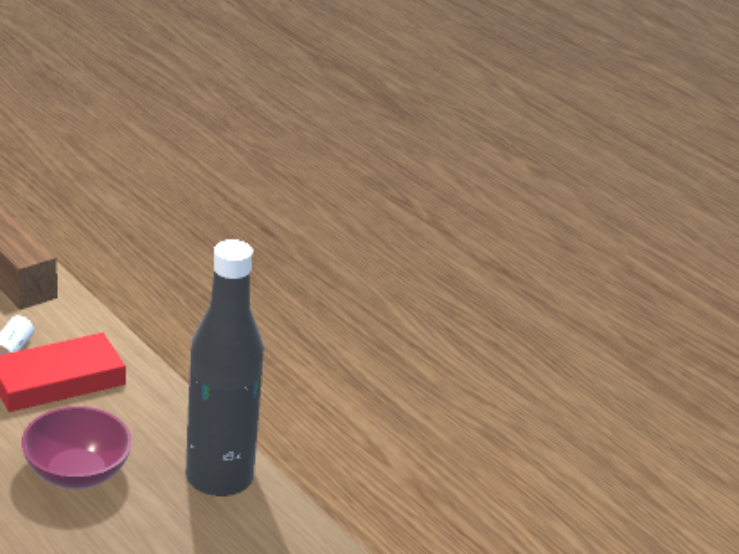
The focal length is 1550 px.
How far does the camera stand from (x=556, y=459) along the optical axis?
248.5 cm

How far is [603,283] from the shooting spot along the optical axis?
9.629 feet

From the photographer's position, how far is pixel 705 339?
110.79 inches

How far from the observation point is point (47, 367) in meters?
1.399

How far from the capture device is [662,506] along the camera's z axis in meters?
2.418

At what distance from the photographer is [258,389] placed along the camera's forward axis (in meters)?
1.273

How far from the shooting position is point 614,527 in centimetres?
236.3

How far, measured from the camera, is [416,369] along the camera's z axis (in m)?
2.647
